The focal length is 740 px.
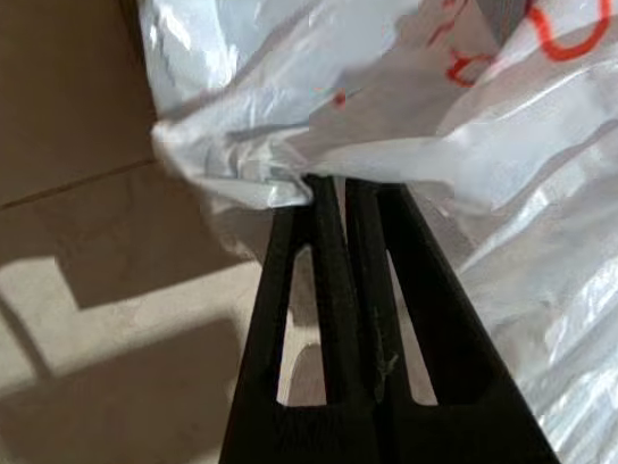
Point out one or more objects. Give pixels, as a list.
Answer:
- bag [568,82]

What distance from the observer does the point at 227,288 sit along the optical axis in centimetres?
44.7

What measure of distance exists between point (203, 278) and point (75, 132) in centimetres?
11.4

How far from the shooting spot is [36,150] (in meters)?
0.385

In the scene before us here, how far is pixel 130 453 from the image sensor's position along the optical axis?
0.450 meters

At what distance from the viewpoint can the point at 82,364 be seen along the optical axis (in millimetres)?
424

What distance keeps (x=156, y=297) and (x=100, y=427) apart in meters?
0.086

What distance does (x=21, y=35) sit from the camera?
0.368 metres

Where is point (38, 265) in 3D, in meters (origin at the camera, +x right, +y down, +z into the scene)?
(-0.150, 0.018, 0.400)

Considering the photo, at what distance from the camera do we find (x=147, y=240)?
16.61 inches

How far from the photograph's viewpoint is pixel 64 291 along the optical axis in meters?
0.409

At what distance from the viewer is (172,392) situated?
449 mm

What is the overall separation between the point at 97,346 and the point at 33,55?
0.550ft

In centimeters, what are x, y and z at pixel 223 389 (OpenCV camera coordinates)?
(-5.5, 9.9, 46.1)
